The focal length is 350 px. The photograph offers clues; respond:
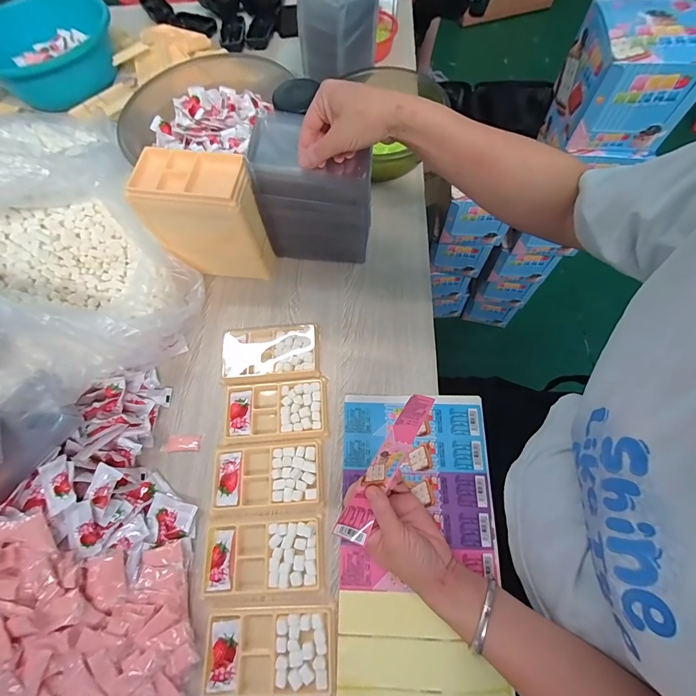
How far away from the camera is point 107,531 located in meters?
0.395

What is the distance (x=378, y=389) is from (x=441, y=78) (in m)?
1.857

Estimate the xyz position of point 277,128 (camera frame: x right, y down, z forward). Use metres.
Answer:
(-0.088, -0.273, 0.439)

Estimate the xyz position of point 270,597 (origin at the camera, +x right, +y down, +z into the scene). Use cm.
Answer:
(-8.2, 26.6, 37.7)

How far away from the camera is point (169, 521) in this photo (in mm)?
409

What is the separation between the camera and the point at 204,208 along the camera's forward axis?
415mm

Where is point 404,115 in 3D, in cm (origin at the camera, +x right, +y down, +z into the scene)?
(5.5, -22.3, 33.9)

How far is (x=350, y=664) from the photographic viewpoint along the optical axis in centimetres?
35.1

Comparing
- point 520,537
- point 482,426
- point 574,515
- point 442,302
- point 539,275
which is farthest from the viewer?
point 442,302

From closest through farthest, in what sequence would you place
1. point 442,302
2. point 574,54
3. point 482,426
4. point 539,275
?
point 482,426
point 574,54
point 539,275
point 442,302

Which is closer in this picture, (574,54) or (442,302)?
(574,54)

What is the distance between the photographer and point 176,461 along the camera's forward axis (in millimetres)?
448

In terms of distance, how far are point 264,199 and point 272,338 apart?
18.1cm

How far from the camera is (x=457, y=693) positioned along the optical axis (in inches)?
13.37

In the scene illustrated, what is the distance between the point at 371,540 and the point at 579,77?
2.475 feet

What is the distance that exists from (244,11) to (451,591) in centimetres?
121.3

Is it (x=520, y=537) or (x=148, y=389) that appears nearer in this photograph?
(x=520, y=537)

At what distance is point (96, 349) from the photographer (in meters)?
0.419

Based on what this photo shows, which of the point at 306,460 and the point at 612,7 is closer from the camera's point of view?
the point at 306,460

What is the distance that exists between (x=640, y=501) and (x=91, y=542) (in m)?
0.508

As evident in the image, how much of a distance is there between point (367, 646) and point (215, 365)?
0.370 metres

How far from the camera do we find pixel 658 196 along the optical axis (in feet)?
0.844

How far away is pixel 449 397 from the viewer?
454 mm
